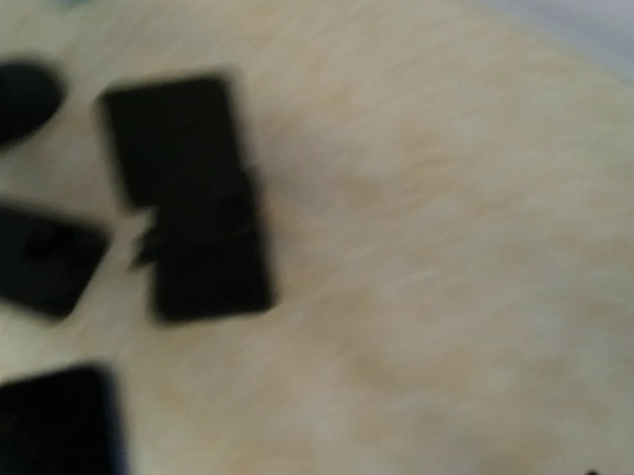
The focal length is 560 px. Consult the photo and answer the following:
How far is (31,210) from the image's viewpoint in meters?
0.351

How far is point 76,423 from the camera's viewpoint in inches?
10.27

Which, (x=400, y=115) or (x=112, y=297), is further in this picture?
(x=400, y=115)

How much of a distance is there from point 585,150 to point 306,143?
208mm

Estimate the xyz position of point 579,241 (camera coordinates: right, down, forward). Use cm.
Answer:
(16.8, 0.3, 33.7)

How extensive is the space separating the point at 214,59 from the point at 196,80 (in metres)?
0.224

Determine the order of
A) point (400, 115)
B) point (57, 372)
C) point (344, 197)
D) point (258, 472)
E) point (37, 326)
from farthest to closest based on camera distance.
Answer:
point (400, 115), point (344, 197), point (37, 326), point (57, 372), point (258, 472)

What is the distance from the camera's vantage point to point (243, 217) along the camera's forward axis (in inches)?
11.72

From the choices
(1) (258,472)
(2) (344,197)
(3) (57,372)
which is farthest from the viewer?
(2) (344,197)

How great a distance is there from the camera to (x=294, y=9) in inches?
20.16

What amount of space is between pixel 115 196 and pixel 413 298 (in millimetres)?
208

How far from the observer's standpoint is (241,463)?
0.849ft

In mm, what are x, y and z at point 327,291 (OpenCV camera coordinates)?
(6, 31, 318)

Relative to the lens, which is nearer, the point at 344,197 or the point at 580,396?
the point at 580,396

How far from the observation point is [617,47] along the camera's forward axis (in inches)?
18.59

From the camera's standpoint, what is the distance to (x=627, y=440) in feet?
0.848

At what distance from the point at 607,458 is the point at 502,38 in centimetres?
37.0

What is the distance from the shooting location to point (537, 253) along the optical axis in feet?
1.092

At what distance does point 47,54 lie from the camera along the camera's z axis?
0.480m

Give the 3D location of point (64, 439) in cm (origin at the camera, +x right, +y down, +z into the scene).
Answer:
(-12.6, 10.1, 25.5)

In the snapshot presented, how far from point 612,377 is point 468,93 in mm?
246

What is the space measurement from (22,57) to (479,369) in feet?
1.567

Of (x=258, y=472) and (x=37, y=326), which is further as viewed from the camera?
(x=37, y=326)
